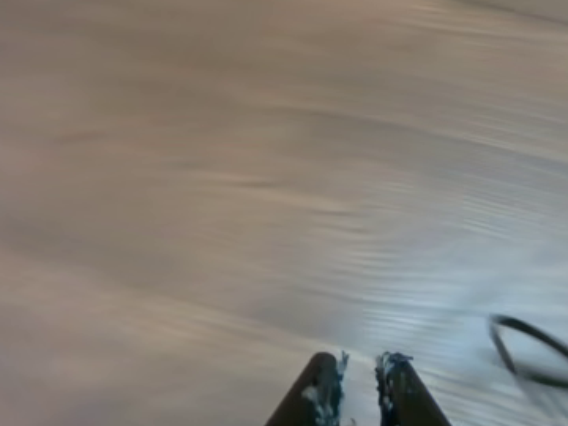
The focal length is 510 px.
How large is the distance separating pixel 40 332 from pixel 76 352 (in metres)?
0.036

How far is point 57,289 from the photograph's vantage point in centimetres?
46.3

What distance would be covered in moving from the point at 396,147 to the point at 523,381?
229 mm

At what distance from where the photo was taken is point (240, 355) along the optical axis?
424 millimetres

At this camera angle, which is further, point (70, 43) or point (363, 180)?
point (70, 43)

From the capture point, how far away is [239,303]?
1.437 ft

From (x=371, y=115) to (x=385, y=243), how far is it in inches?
5.05

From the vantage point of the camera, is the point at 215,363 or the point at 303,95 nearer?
the point at 215,363

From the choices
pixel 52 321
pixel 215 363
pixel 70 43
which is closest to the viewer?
pixel 215 363

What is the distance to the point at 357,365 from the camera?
408mm

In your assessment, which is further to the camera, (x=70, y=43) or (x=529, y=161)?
(x=70, y=43)

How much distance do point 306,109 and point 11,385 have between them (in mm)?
335

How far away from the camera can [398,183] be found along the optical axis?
18.00 inches

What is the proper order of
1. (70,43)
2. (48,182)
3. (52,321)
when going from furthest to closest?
1. (70,43)
2. (48,182)
3. (52,321)

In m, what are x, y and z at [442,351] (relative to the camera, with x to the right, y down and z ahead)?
(0.129, 0.112, 0.403)

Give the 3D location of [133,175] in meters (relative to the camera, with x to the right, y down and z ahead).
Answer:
(-0.134, -0.034, 0.491)

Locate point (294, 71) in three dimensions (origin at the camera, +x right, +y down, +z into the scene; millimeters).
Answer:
(12, -141, 512)

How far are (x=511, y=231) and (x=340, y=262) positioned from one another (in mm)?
155

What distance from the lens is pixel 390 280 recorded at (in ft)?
1.405

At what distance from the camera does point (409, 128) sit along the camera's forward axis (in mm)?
475

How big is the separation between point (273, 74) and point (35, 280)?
0.279 metres

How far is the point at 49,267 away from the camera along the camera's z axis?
0.470 metres

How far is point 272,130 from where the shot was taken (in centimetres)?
49.1
